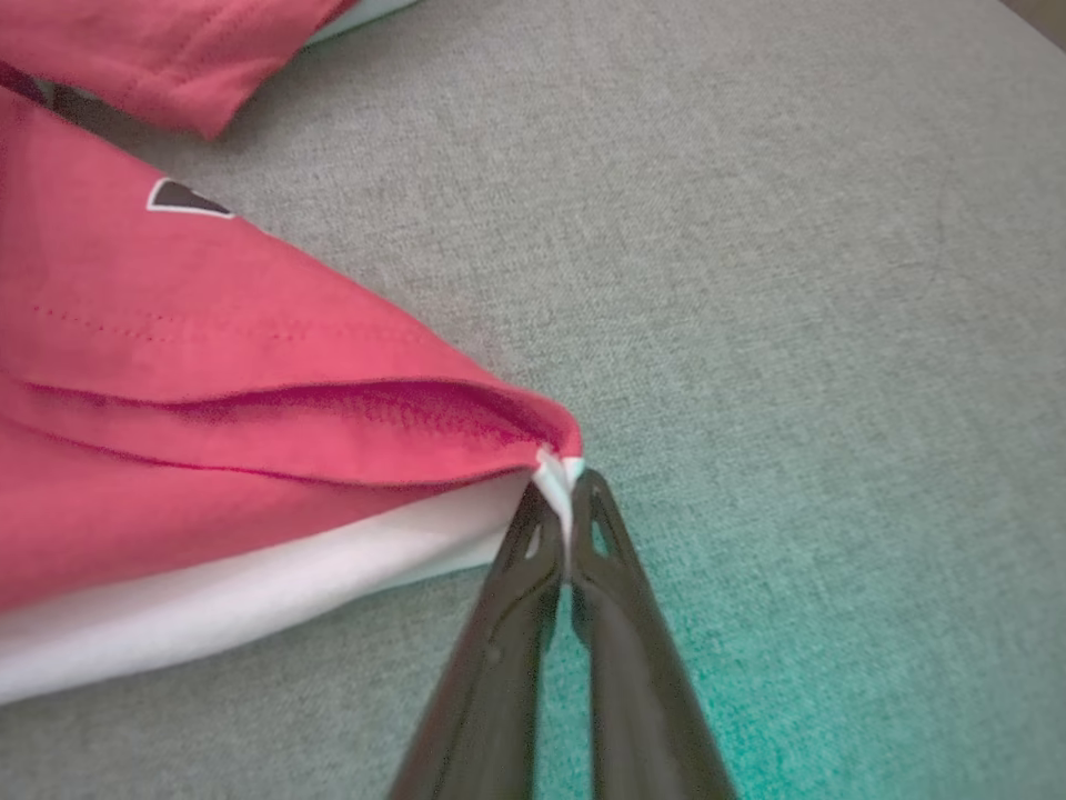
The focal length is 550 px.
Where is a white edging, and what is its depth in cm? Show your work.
Position in the image: (182, 622)
Opposite edges: (178, 570), (201, 656)
Size in the image = √((201 - 178)² + (656 - 570)²) = 89 px
Physical size ≈ 1.5 cm
Distance = focal length × physical size / size in the image = 550 × 1.5 / 89 = 9.3 cm
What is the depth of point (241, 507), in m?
0.09
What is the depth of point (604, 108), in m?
0.15
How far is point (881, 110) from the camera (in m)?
0.16
